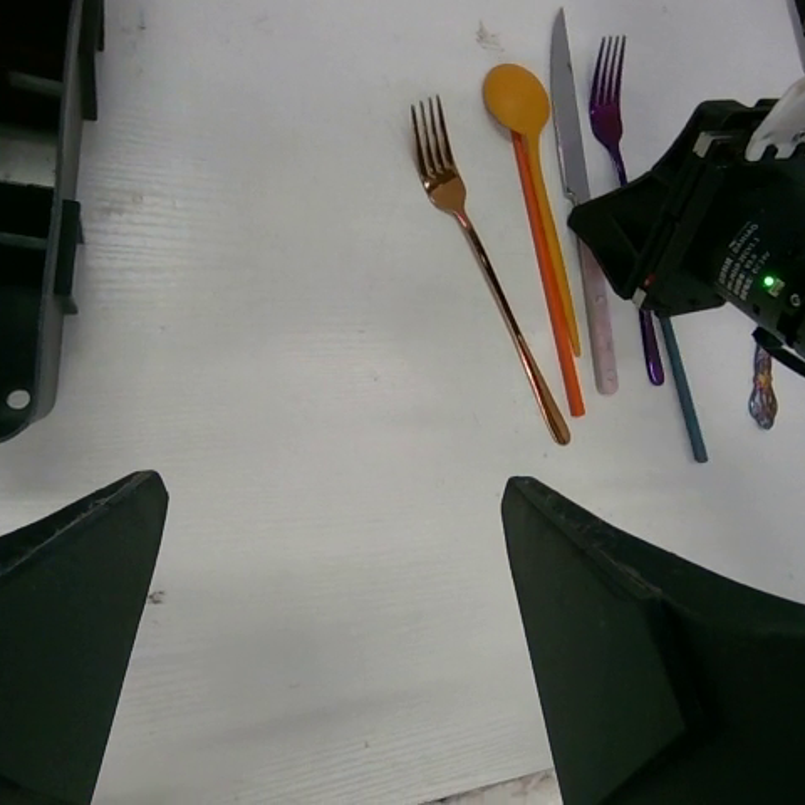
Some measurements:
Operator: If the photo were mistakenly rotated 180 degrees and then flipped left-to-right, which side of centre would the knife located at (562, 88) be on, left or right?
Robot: right
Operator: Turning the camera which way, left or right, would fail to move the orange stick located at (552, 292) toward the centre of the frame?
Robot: left
